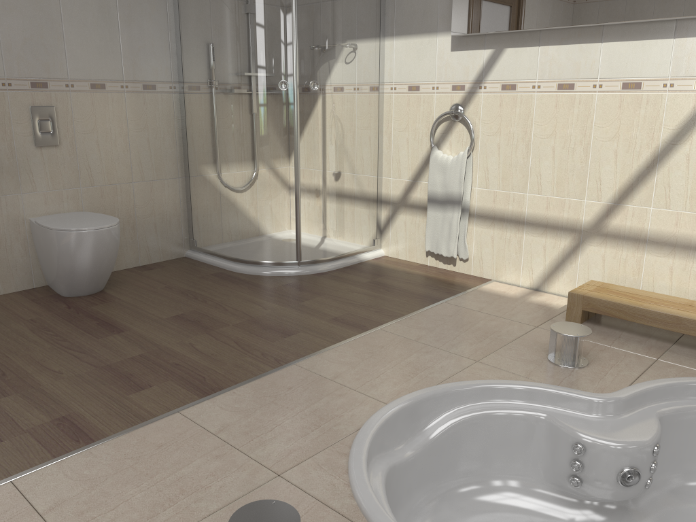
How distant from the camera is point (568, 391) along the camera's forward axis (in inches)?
80.3

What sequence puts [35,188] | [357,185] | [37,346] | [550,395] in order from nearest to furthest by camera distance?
[550,395]
[37,346]
[35,188]
[357,185]

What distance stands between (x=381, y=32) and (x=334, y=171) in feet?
2.87

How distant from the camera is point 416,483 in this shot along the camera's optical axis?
1.99 metres

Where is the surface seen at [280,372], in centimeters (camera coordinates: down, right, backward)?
(41, -25, -222)

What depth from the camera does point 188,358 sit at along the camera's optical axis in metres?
2.34

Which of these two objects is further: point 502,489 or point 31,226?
point 31,226

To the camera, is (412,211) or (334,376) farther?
(412,211)

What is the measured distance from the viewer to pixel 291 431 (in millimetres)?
1827

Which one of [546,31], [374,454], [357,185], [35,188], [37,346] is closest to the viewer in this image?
[374,454]

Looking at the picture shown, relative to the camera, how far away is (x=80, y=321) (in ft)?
8.91

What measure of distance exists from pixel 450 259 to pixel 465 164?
0.58 m

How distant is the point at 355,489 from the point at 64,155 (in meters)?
2.52

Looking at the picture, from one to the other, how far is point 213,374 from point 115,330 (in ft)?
2.21

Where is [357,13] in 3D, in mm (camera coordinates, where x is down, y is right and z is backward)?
(-1378, 51, -3361)

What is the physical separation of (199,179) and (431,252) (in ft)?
4.81

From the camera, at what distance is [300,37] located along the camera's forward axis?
125 inches

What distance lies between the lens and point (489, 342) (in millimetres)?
2506

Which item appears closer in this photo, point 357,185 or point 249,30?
point 249,30

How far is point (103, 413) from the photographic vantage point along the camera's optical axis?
192 cm

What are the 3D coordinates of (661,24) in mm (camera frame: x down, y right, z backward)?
(-1009, 1336, -2568)

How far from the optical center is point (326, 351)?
241 cm

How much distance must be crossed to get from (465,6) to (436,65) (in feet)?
1.20
